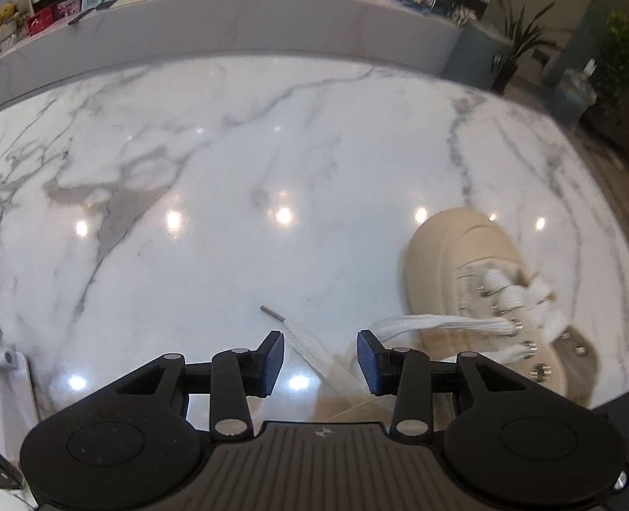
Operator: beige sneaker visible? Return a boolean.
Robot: True
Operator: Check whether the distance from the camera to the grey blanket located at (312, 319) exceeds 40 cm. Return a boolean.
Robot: Can't see any grey blanket
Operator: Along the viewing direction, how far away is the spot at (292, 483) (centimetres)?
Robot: ~4.0 cm
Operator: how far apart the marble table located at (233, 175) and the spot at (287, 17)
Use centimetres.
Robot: ~123.7 cm
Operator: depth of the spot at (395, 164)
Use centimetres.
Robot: ~30.0 cm
